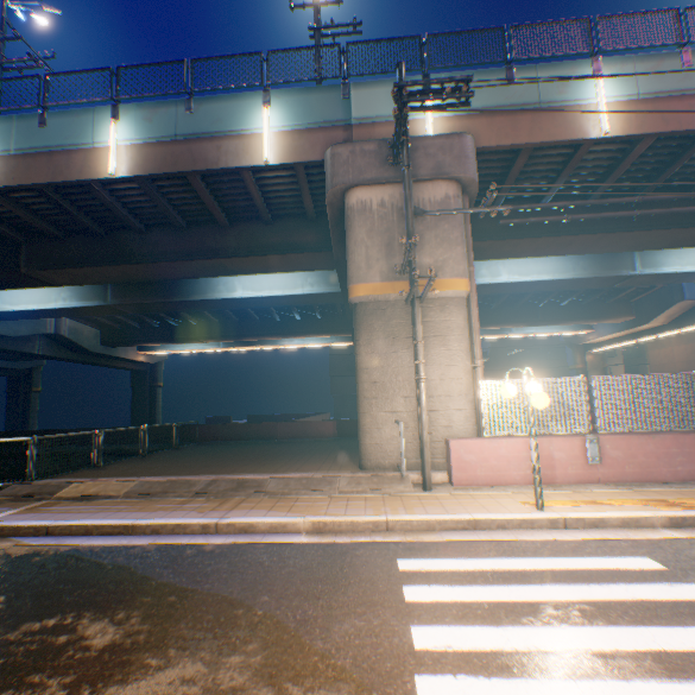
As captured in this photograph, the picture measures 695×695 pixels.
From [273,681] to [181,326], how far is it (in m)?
32.7

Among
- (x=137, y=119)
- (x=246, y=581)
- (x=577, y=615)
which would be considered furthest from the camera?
(x=137, y=119)

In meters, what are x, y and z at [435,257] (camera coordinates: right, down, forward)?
(2.37, -2.43, 10.40)

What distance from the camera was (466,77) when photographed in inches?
358

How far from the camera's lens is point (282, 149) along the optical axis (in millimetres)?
11941

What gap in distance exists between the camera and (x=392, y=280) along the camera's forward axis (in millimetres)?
10366

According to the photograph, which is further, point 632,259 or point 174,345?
point 174,345

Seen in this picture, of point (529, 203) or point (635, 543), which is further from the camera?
point (529, 203)

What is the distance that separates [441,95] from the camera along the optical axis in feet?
29.8

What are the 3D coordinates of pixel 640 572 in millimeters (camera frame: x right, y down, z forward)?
(3443, 2641, 4506)

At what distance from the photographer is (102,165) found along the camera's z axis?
1219cm

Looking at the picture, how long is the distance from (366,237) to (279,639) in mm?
9271

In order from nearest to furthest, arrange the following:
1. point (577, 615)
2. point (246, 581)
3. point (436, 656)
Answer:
point (436, 656)
point (577, 615)
point (246, 581)

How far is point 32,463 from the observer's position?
934 cm

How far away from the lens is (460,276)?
33.9 ft

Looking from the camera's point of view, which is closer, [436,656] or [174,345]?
[436,656]

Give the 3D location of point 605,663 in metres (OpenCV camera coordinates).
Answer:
(2.01, 2.47, 2.97)

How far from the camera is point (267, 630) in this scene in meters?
3.50

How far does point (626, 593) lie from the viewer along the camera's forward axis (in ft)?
13.2

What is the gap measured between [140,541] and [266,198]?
11.9m

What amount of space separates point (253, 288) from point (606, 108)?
16094mm

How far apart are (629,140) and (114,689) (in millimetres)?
16521

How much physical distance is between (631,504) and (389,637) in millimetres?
5489
